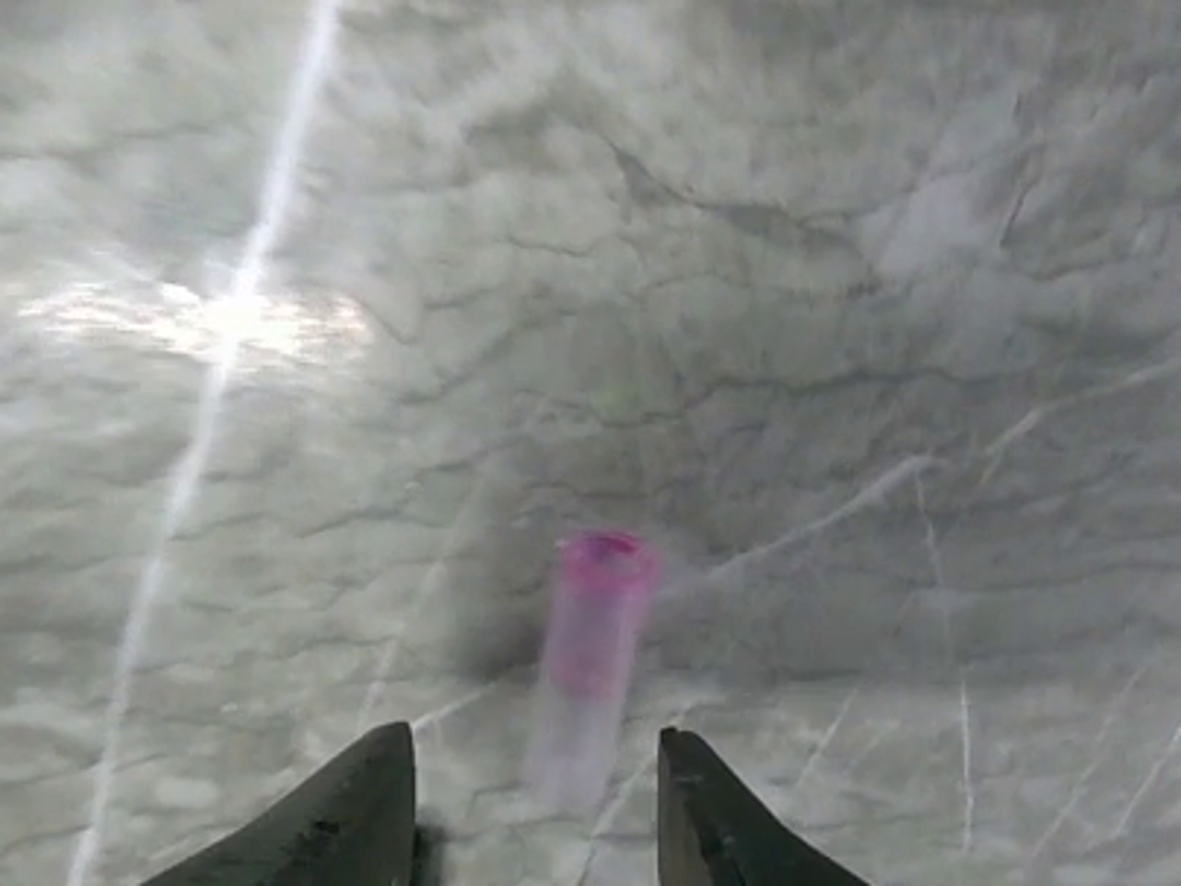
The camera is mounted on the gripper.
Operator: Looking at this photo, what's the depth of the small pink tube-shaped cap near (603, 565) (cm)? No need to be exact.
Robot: It's roughly 15 centimeters from the lens.
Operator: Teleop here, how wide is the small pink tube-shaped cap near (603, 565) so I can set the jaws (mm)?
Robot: Maybe 12 millimeters.
